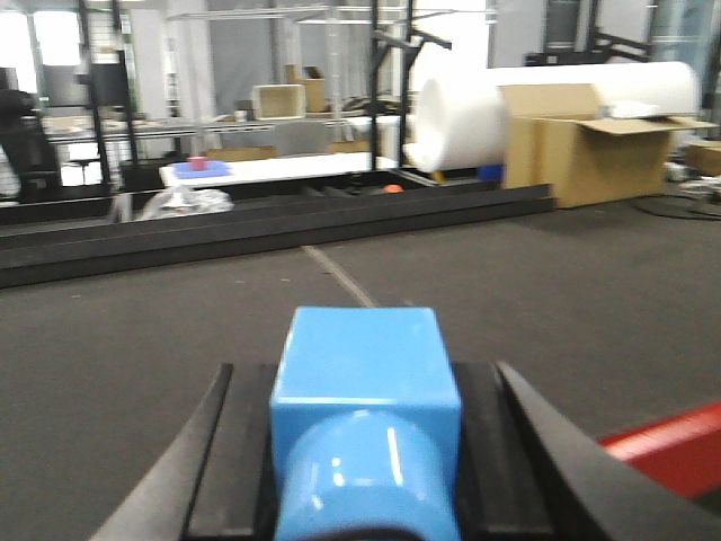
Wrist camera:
Out of pixel (54, 325) and the light blue block seen at (367, 360), closest to the camera is the light blue block seen at (367, 360).
Measured in 3D, the distance from the belt seen at (135, 328) to pixel (304, 392) is 0.91 m.
Of the rail stand cardboard boxes seen at (585, 142) and pixel (447, 254), the more remote from the camera is the rail stand cardboard boxes seen at (585, 142).
Looking through the camera, the belt seen at (135, 328) is about 0.92 m away.
Seen from the camera, pixel (473, 97) lies at a depth of 1.76 m.
